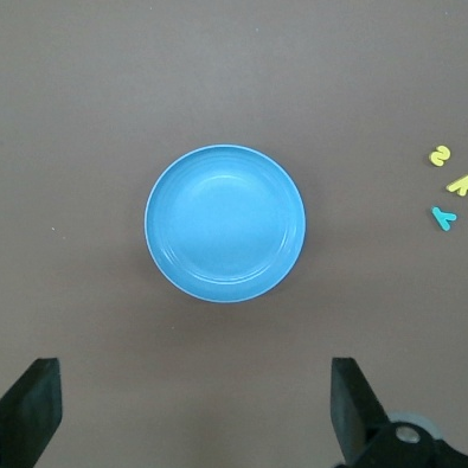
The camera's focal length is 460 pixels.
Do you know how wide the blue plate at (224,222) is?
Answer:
approximately 19.7 cm
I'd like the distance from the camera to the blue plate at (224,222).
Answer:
approximately 58.3 cm
